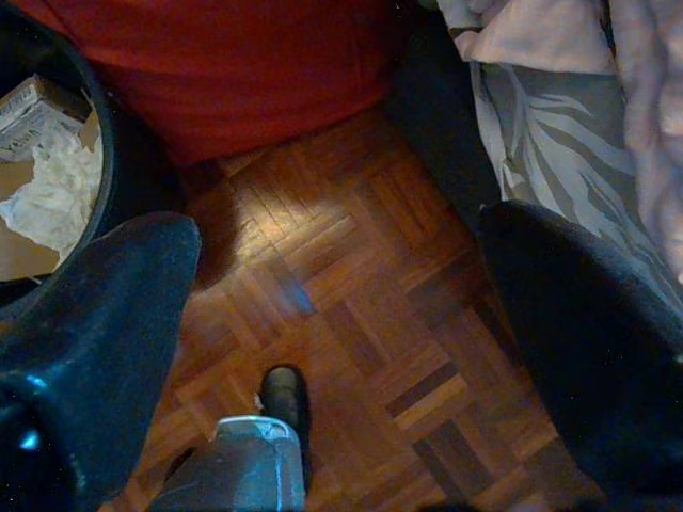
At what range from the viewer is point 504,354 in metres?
0.64

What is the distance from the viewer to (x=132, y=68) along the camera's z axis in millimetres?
388

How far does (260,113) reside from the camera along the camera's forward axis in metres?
0.54

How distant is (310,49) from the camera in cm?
48.3

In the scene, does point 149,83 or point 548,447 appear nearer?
point 149,83

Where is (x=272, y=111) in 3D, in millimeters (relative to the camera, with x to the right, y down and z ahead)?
(-87, -177, 547)

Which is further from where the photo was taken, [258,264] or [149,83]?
[258,264]

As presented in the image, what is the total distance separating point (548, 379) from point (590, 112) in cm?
27.4

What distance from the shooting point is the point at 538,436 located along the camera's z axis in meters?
0.64

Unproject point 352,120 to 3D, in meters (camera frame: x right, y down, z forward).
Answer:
(0.017, -0.194, 0.639)

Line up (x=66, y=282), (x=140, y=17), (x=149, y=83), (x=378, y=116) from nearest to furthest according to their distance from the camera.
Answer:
(x=66, y=282) < (x=140, y=17) < (x=149, y=83) < (x=378, y=116)

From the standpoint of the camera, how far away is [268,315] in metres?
0.64

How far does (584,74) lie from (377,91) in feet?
1.22

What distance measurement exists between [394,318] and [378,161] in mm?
235

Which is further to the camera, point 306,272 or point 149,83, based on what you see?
point 306,272

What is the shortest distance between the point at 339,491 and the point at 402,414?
5.89 inches

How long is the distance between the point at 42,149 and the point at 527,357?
582 mm

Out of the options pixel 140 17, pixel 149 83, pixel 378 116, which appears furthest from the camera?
pixel 378 116

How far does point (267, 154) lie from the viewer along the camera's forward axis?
2.097 feet

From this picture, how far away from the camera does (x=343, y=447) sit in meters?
0.64

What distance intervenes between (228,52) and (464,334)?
48.8 cm

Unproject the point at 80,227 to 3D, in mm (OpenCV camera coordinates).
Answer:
(-289, -25, 475)

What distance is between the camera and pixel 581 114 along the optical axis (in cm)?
29.9
